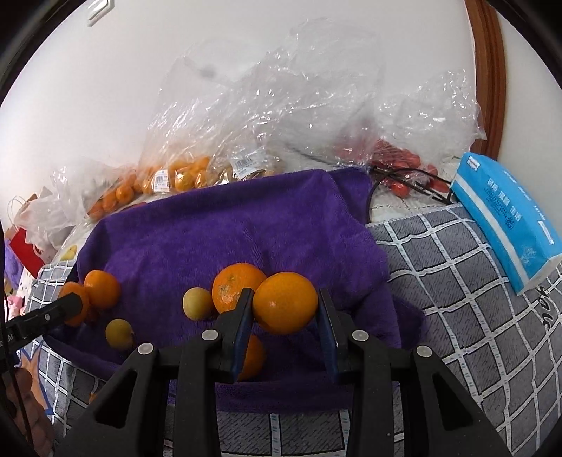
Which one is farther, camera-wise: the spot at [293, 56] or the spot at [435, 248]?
The spot at [435, 248].
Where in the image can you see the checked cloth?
[467, 288]
